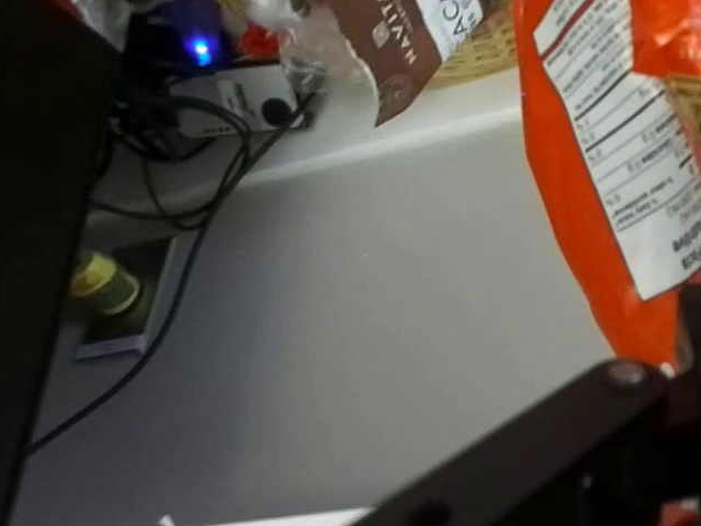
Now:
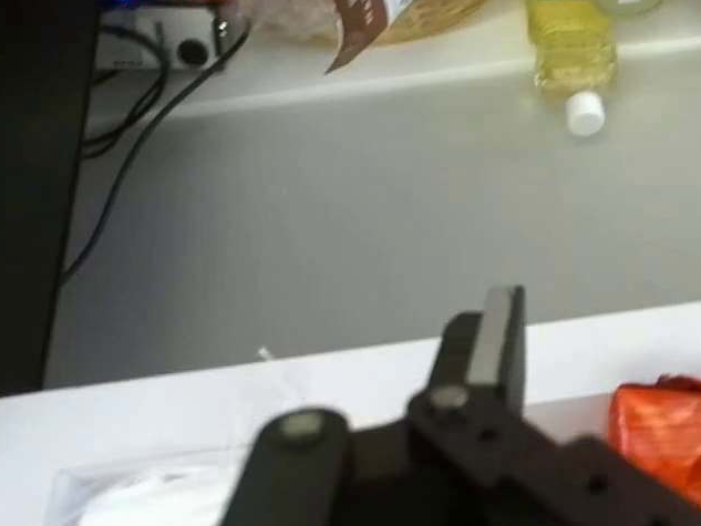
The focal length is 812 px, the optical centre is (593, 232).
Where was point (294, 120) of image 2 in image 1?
[378, 176]
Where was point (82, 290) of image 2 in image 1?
[164, 380]
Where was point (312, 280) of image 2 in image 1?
[381, 366]
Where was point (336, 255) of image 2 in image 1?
[407, 334]
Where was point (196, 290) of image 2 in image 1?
[266, 379]
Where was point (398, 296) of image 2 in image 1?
[469, 384]
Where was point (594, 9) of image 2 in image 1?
hidden
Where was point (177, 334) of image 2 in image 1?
[243, 432]
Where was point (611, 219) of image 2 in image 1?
out of view
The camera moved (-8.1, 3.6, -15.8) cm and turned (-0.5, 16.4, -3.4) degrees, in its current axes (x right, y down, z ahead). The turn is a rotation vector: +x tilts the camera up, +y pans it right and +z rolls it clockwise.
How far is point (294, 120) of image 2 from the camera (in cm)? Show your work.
Match in image 1: (378, 176)
Lens distortion: small
Corrected for the turn = (378, 176) rotated by (0.5, -16.4, 3.4) degrees = (105, 139)
Disparity in x = 105 - 294 = -189 px
Pixels from centre = 105 - 593 = -488 px
Depth = (focal length * move right - pixels from centre * move ahead) / disparity = (812 * (-8.1) - (-488) * (-15.8)) / (-189) = (-6577.2 - 7710.4) / (-189) = -14287.6 / (-189) = 75.6 cm
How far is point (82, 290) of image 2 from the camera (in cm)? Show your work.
Match in image 1: (164, 380)
Lens distortion: small
Corrected for the turn = (164, 380) rotated by (0.5, -16.4, 3.4) degrees = (-208, 367)
Disparity in x = -208 - 82 = -290 px
Pixels from centre = -208 - 593 = -801 px
Depth = (focal length * move right - pixels from centre * move ahead) / disparity = (812 * (-8.1) - (-801) * (-15.8)) / (-290) = (-6577.2 - 12655.8) / (-290) = -19233 / (-290) = 66.3 cm
